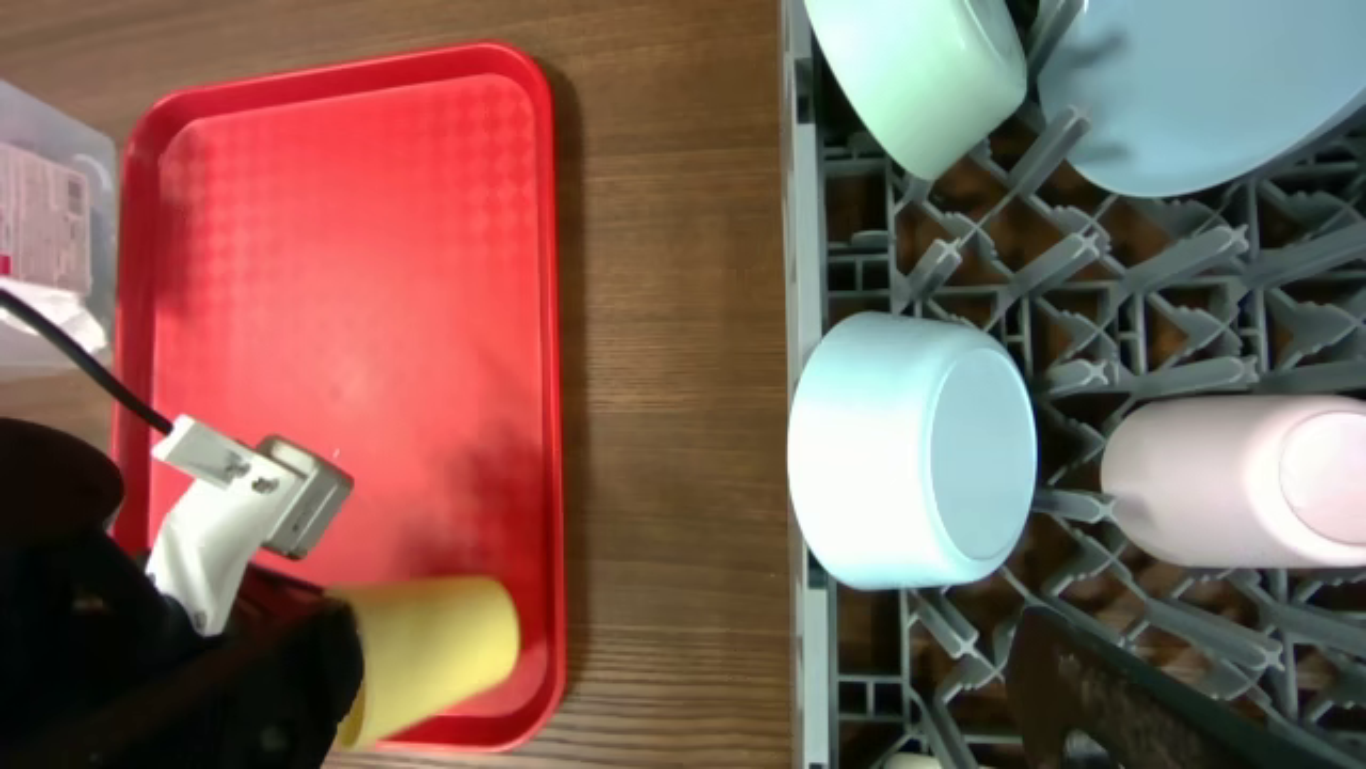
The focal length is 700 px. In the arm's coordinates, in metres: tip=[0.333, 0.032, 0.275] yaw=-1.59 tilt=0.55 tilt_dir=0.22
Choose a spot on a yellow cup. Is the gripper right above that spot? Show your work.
Yellow cup: pixel (438, 629)
Spot straight below the gripper: (755, 504)
Error right in the picture ≈ -0.143 m
Error up in the picture ≈ -0.056 m
Picture right, in the arm's axes = (cos(yaw), sin(yaw)) = (cos(-1.59), sin(-1.59)) = (-0.019, -1.000)
Picture up, in the arm's axes = (-sin(yaw), cos(yaw)) = (1.000, -0.019)
Move = error right × picture right + error up × picture up = -0.143 × (-0.019, -1.000) + (-0.056) × (1.000, -0.019) = (-0.053, 0.144) m
Goal = tip + move = (0.333, 0.032) + (-0.053, 0.144) = (0.280, 0.176) m
Length of the move = √((-0.053)² + 0.144²) = 0.153 m
Lined up (within 0.02 m)? 0.153 ≥ 0.02, so no
